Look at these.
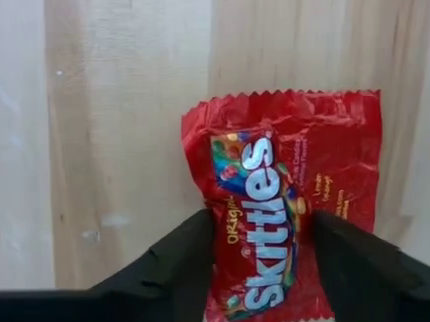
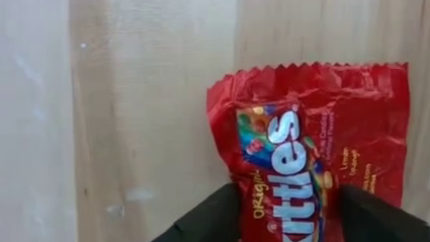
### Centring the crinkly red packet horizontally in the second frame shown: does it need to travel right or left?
Left

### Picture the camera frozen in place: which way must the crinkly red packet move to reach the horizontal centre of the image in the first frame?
Left

